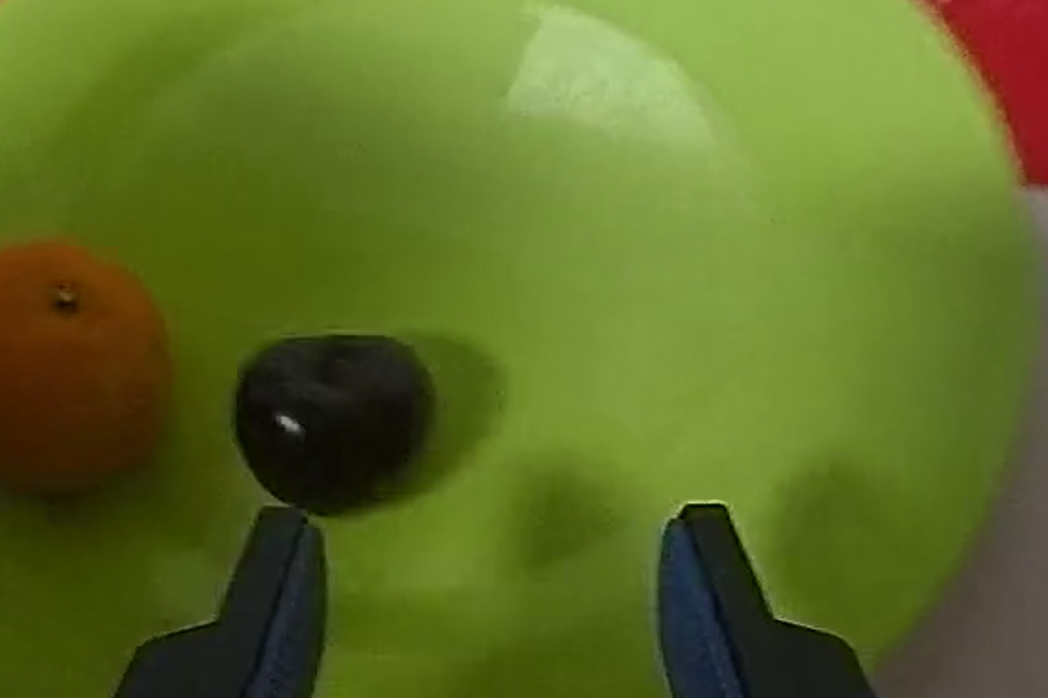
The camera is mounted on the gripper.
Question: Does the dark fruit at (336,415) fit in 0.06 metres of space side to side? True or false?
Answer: True.

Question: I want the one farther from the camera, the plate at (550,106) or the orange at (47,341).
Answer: The plate.

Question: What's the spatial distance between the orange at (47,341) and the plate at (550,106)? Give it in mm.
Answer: ~107 millimetres.

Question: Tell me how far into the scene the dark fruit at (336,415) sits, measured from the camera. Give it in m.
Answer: ~0.168 metres.

